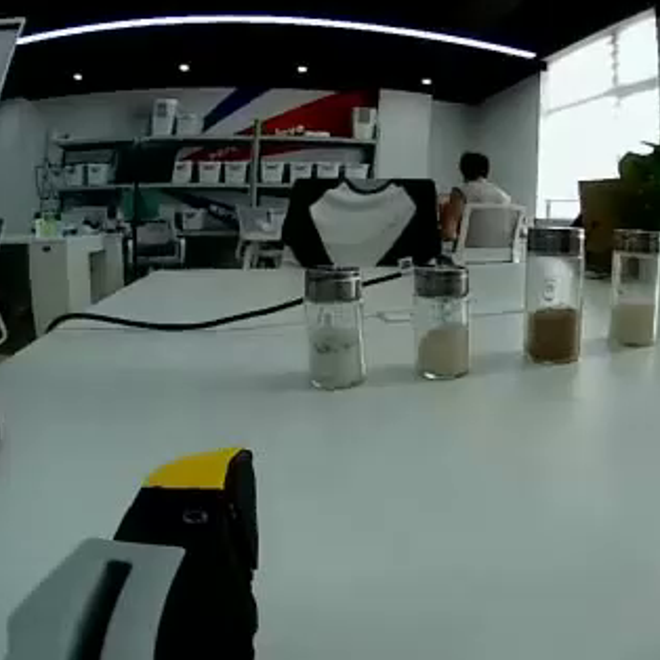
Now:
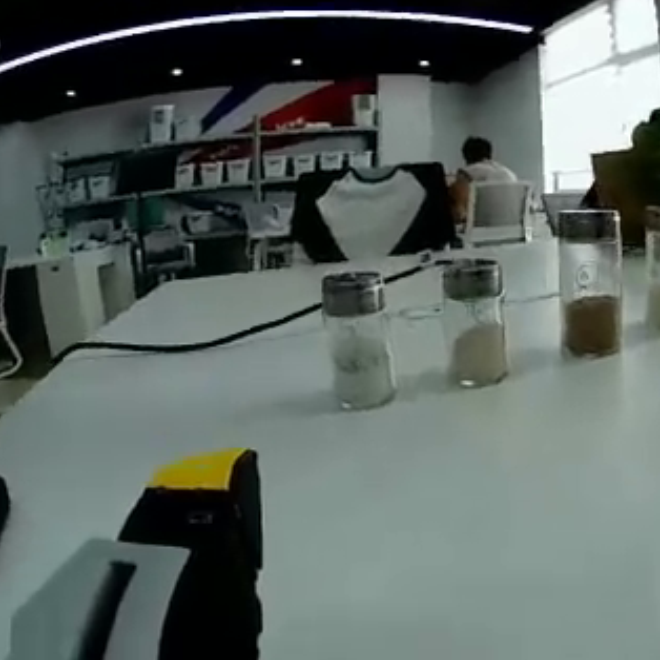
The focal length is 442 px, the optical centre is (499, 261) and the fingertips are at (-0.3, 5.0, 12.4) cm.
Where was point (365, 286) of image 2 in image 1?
[344, 276]
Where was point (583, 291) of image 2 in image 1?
[547, 302]
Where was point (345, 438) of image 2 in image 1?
[314, 412]
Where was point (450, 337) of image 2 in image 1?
[419, 335]
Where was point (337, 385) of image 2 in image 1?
[312, 368]
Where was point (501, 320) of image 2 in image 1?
[466, 322]
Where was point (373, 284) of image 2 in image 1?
[351, 276]
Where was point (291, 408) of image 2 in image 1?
[264, 383]
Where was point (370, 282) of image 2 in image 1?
[349, 274]
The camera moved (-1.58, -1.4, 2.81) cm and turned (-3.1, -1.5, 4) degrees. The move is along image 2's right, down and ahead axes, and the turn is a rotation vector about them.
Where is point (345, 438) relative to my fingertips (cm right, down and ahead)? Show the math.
Match in image 1: (314, 412)
Lens distortion: significant, but it mostly cancels in the depth
Without the rotation = (314, 412) rotated by (3.1, 1.5, -4) degrees = (340, 396)
Shift in y = 396 - 438 = -42 px
Pixels from centre = 396 - 261 = 135 px
Depth = (focal length * move down - pixels from centre * move ahead) / shift = (442 * (-1.4) - 135 * 2.81) / (-42) = (-618.8 - 379.35) / (-42) = -998.15 / (-42) = 23.8 cm
Right of the camera ≈ -9.2 cm
Down from the camera ≈ 10.6 cm
From the fingertips = (right, down, depth) - fingertips = (-9.2, 10.6, 23.8) - (-0.3, 5.0, 12.4) = (-8.9, 5.6, 11.4) cm
Between the fingers? no
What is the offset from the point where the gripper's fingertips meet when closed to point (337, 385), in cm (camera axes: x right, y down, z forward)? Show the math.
Match in image 1: (312, 368)
Lens distortion: significant, but it mostly cancels in the depth
Without the rotation = (312, 368) rotated by (3.1, 1.5, -4) degrees = (335, 354)
Shift in y = 354 - 385 = -31 px
Pixels from centre = 354 - 261 = 93 px
Depth = (focal length * move down - pixels from centre * move ahead) / shift = (442 * (-1.4) - 93 * 2.81) / (-31) = (-618.8 - 261.33) / (-31) = -880.13 / (-31) = 28.4 cm
Right of the camera ≈ -11.3 cm
Down from the camera ≈ 8.6 cm
From the fingertips = (right, down, depth) - fingertips = (-11.3, 8.6, 28.4) - (-0.3, 5.0, 12.4) = (-11.0, 3.6, 16.0) cm
Between the fingers? no
